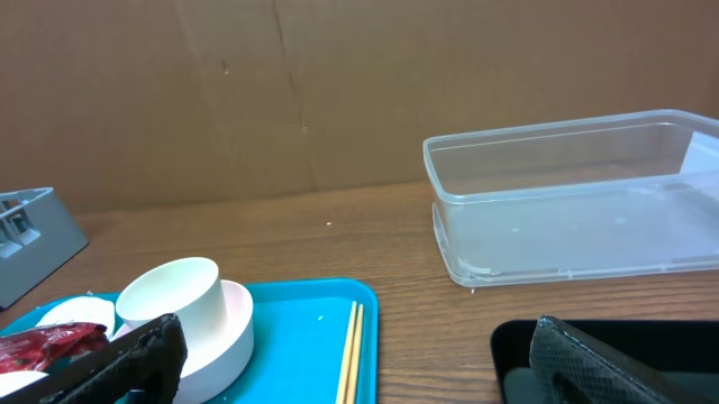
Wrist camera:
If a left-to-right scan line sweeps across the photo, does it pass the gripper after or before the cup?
After.
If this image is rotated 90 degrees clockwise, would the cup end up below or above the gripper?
Above.
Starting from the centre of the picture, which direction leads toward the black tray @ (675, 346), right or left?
Right.
